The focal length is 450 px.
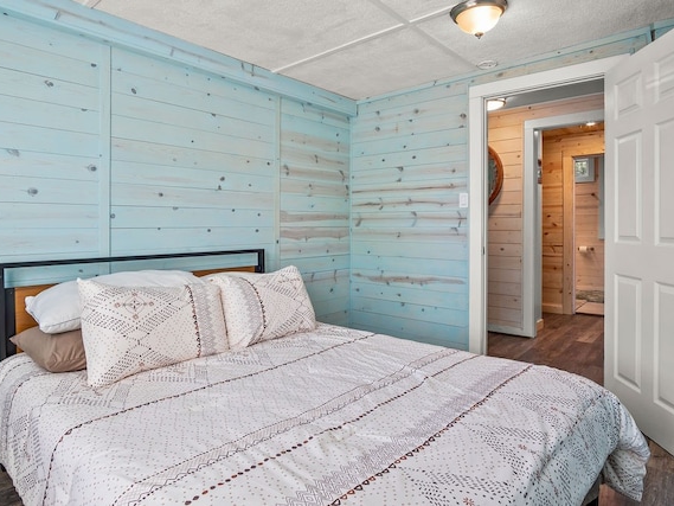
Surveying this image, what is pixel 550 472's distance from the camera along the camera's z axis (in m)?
1.23

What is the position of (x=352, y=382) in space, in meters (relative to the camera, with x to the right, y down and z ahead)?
(0.06, 0.51, 1.78)

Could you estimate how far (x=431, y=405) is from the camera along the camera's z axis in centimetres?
152

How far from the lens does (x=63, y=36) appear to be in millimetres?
2310

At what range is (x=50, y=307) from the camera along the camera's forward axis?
198cm

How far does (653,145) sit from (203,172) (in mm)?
2563

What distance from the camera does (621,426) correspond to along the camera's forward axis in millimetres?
1659

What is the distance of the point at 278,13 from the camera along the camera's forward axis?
2318 mm

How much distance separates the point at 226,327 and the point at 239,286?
0.23m

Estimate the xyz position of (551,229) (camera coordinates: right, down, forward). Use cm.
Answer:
(285, -31, 594)

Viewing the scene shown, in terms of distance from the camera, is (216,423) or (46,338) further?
(46,338)

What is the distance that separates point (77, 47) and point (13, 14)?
28 centimetres

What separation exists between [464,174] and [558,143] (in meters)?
3.47

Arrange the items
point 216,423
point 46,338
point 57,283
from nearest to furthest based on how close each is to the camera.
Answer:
point 216,423 → point 46,338 → point 57,283

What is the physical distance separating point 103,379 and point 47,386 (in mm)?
191

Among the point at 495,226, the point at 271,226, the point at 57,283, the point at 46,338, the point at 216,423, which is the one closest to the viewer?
the point at 216,423

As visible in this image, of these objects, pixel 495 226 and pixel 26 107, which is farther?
pixel 495 226

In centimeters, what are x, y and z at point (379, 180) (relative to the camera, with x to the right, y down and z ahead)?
(37, -62, 383)

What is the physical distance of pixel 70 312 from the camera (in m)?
1.96

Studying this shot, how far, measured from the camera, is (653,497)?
190 cm

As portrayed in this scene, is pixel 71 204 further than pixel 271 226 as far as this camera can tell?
No

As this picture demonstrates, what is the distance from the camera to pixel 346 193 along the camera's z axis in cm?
400

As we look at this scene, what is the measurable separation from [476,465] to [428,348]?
1.08 metres
